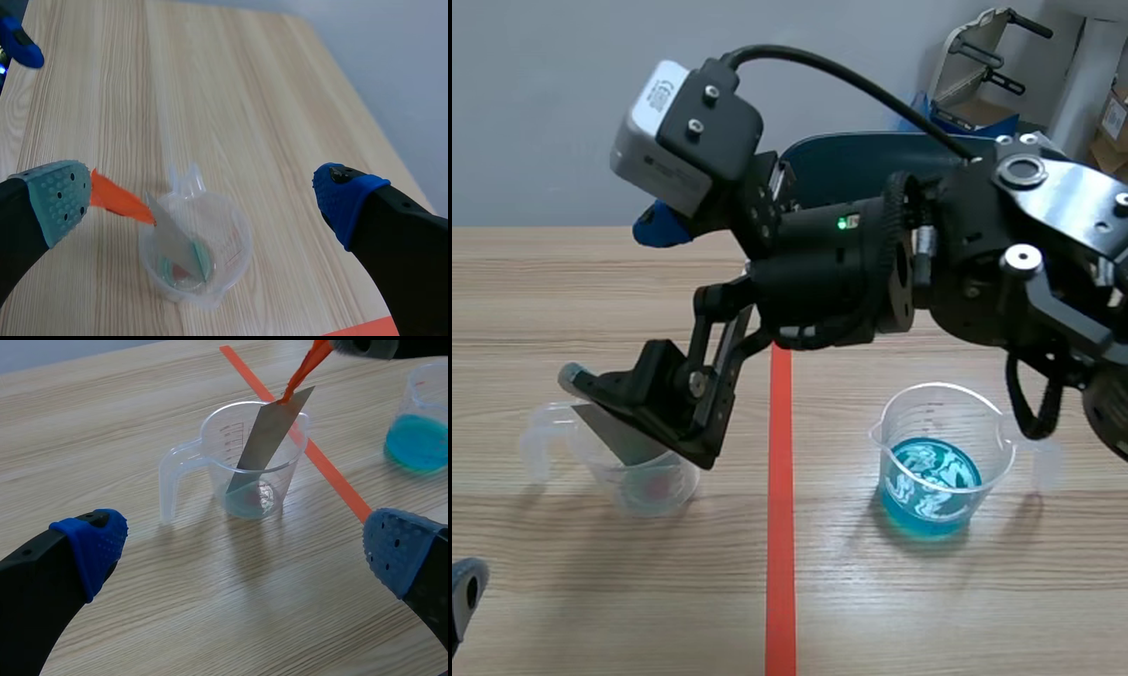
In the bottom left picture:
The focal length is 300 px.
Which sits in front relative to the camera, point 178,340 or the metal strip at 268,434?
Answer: the metal strip at 268,434
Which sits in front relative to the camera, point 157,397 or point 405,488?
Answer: point 405,488
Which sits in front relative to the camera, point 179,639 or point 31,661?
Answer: point 31,661
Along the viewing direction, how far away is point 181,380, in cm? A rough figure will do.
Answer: 45 cm
